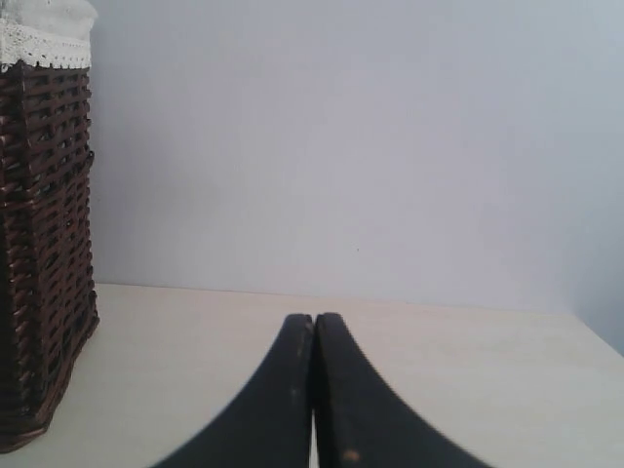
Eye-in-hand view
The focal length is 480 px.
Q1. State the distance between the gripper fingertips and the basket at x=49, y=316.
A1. approx. 38.8 centimeters

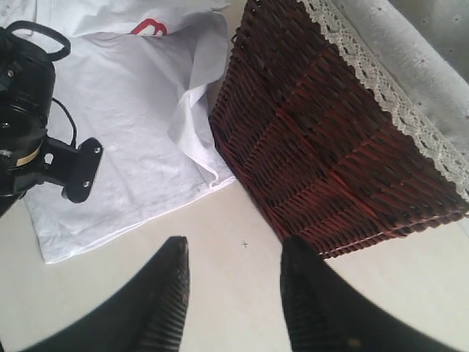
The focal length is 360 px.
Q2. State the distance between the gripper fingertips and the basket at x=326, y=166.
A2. approx. 28.5 centimeters

